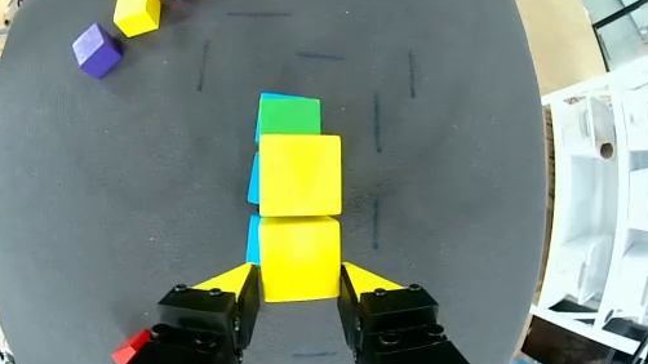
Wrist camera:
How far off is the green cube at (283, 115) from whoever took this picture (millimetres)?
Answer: I'd estimate 129 mm.
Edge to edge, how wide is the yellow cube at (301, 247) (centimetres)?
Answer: Probably around 2.8 cm.
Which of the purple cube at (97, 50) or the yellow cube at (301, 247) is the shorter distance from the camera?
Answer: That's the yellow cube.
